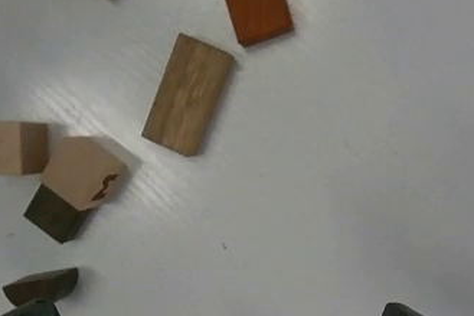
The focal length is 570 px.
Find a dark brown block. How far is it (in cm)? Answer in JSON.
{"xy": [49, 211], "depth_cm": 33.2}
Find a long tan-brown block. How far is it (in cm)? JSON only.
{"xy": [198, 72], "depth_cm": 30.1}
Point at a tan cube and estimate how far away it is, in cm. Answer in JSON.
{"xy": [9, 146], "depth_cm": 31.2}
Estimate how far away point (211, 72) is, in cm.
29.9
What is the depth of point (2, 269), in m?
0.361
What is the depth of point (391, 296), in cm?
32.0
